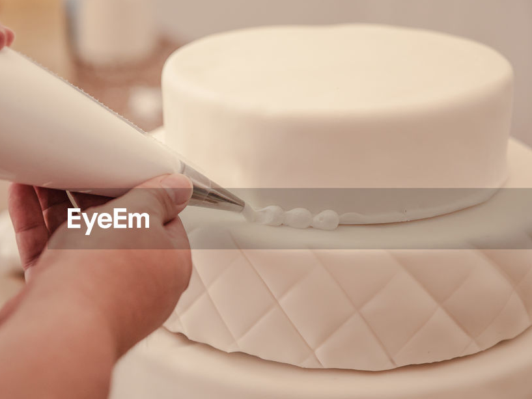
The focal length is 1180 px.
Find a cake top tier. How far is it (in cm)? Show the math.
Location: (344, 118)
Edges: (164, 103), (506, 133)
Apparent size = √((506 - 164)² + (133 - 103)²) = 343 px
True size ≈ 20.9 cm
Depth = focal length · true size / apparent size = 1180 · 20.9 / 343 = 71.9 cm
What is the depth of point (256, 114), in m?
0.70
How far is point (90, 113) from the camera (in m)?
0.60
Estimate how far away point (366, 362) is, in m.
0.70
